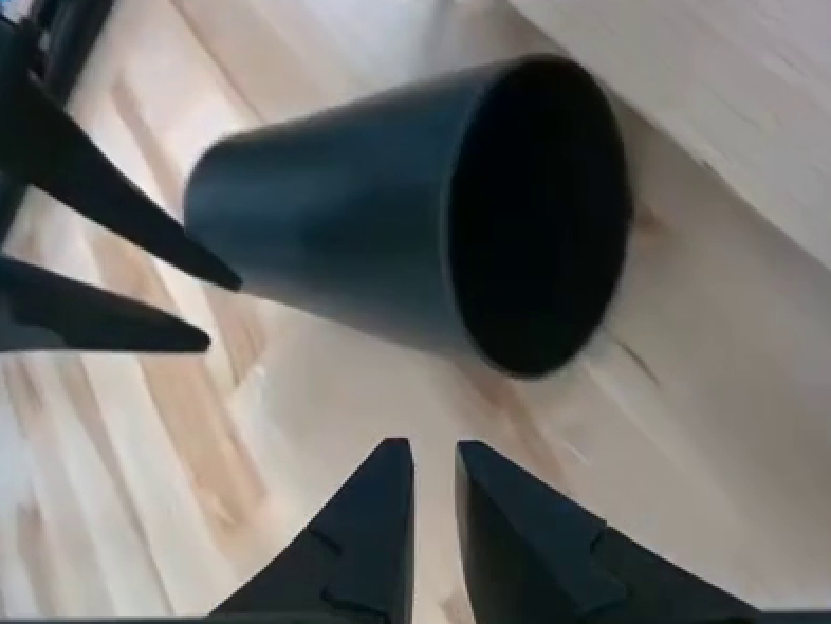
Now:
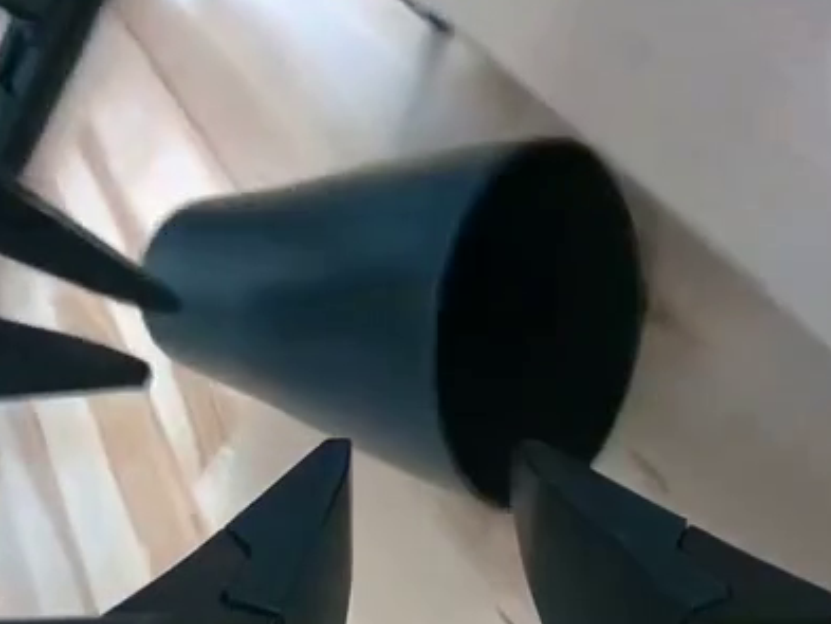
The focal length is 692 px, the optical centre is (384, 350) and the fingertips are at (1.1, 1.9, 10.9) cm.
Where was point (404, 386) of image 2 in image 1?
[424, 286]
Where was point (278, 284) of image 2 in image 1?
[304, 206]
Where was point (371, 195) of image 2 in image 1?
[382, 119]
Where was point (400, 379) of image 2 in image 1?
[420, 281]
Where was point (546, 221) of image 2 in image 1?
[544, 131]
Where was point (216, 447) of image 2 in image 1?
[248, 365]
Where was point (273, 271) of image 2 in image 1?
[299, 195]
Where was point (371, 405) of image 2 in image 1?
[395, 304]
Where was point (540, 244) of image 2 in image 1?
[538, 153]
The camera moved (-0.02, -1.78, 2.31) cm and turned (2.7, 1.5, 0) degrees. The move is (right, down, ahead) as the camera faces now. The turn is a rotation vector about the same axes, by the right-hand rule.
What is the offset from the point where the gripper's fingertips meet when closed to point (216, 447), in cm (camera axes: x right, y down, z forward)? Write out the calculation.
Match in image 1: (248, 365)
Lens distortion: small
With the camera's turn undone = (248, 365) rotated by (-2.7, -1.5, 0) degrees = (229, 398)
Shift in y = 398 - 447 = -49 px
Pixels from centre = 398 - 350 = 48 px
Depth = (focal length * move down - pixels from centre * move ahead) / shift = (692 * (-1.78) - 48 * 2.31) / (-49) = (-1231.76 - 110.88) / (-49) = -1342.64 / (-49) = 27.4 cm
Right of the camera = (x - centre x) * depth / focal length = (216 - 384) * 27.4 / 692 = -6.7 cm
Down from the camera = (y - centre y) * depth / focal length = (447 - 350) * 27.4 / 692 = 3.8 cm
From the fingertips = (right, down, depth) - fingertips = (-6.7, 3.8, 27.4) - (1.1, 1.9, 10.9) = (-7.8, 1.9, 16.5) cm
If I closed now, would that point be between the fingertips? no
